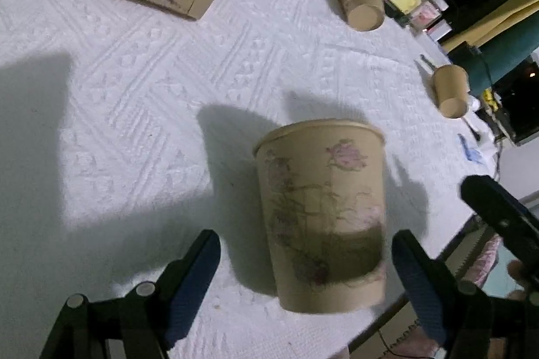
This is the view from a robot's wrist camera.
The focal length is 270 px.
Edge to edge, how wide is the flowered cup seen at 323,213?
about 5.7 centimeters
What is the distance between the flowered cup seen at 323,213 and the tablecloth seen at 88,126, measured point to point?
about 12.9 centimeters
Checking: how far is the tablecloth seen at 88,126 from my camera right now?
about 10.9 centimeters
